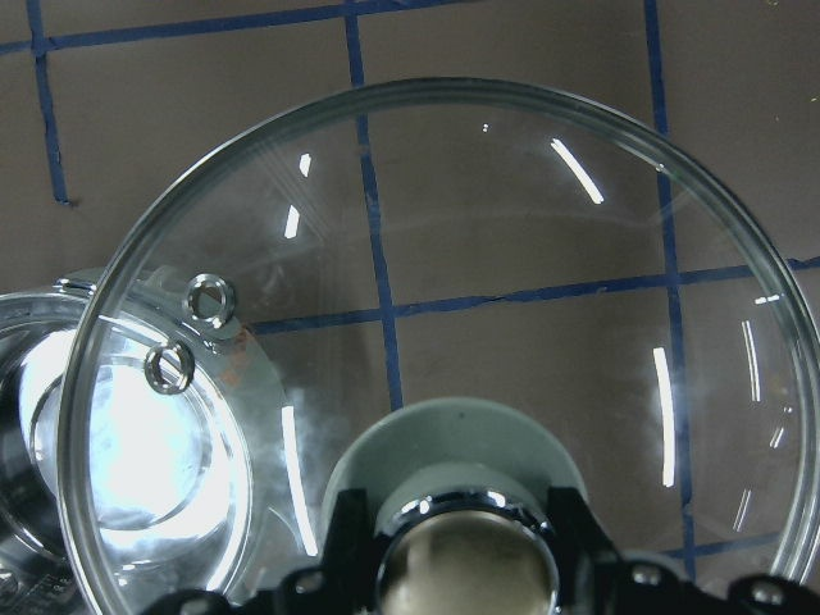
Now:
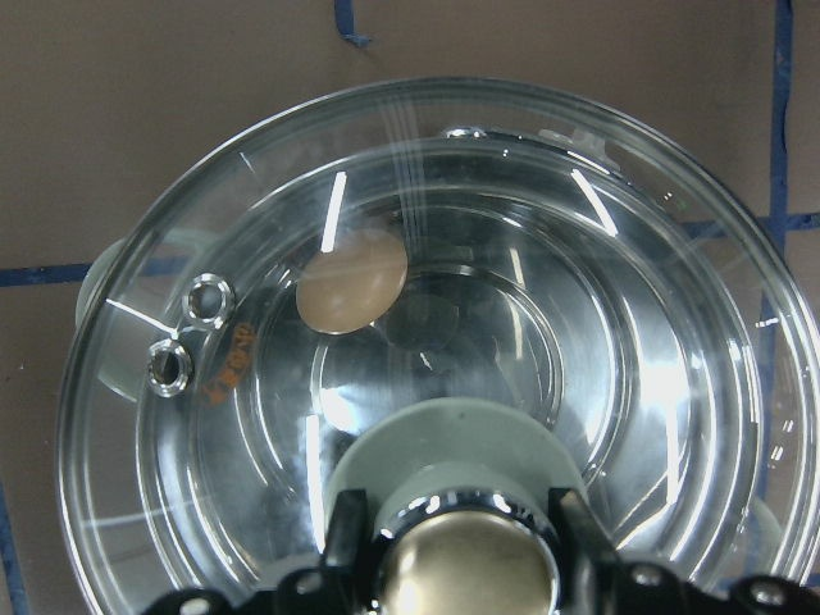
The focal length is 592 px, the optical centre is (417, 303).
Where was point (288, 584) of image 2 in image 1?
on the gripper
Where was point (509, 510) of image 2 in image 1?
moved
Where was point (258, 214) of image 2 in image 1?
out of view
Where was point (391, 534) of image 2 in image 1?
moved
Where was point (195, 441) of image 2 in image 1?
out of view
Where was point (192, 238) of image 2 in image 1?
out of view
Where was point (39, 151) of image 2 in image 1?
out of view
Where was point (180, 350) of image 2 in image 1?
out of view
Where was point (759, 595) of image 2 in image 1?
on the gripper
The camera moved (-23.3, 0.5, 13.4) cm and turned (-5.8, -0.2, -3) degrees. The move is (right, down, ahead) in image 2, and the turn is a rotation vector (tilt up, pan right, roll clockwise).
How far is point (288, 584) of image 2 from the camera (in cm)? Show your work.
Match in image 1: it moves with the camera, so can't triangulate
Estimated depth: about 11.0 cm
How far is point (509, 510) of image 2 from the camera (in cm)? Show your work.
Match in image 1: it moved, so can't triangulate
Estimated depth: about 13.2 cm
